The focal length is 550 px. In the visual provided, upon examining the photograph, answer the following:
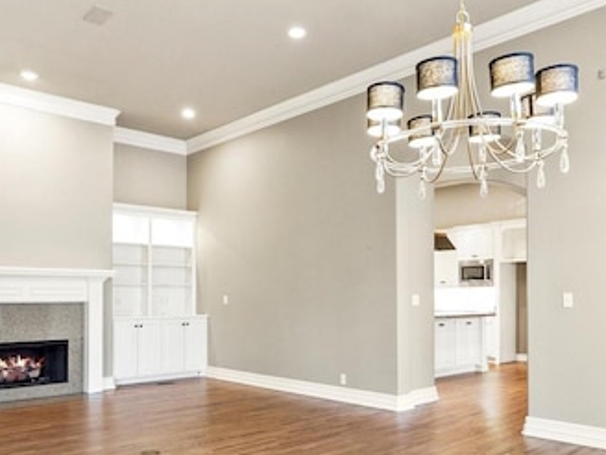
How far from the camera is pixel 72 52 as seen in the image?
5777mm

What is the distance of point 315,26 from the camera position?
538cm

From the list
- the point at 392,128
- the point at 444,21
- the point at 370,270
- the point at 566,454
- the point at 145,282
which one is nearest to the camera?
the point at 392,128

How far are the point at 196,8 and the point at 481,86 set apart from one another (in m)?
2.70

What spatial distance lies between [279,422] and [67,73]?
4441 millimetres

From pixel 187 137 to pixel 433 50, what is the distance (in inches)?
175

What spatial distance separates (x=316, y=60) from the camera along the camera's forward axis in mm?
6092

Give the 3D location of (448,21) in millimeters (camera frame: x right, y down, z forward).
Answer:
(1278, -1805, 5279)

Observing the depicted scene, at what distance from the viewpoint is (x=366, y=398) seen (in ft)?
20.1

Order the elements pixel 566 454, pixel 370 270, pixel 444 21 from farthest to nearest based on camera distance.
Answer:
pixel 370 270
pixel 444 21
pixel 566 454

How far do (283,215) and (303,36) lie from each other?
2474 mm

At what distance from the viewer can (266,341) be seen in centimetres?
739

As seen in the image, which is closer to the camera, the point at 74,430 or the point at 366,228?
the point at 74,430

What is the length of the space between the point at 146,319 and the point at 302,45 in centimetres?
427

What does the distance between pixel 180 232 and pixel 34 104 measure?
2.80 meters

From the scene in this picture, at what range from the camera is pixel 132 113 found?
302 inches

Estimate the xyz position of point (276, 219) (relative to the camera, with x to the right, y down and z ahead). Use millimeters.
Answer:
(-372, -86, 7466)

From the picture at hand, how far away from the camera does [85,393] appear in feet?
21.9

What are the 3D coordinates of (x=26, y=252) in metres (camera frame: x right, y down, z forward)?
(-3.34, 0.31, 6.54)

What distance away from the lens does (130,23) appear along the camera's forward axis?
524 cm

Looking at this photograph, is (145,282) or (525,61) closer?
(525,61)

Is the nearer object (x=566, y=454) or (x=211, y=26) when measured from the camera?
(x=566, y=454)

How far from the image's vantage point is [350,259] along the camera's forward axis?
652 cm
